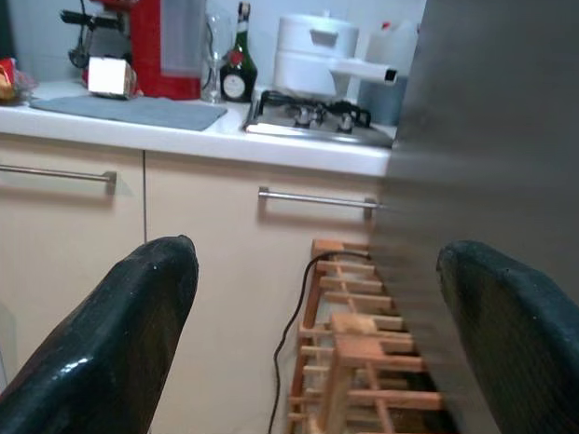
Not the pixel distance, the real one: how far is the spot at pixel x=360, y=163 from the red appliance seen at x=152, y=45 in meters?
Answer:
0.563
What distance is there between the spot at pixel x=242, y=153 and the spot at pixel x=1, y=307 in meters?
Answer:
0.550
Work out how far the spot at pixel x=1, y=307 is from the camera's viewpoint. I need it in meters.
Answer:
0.705
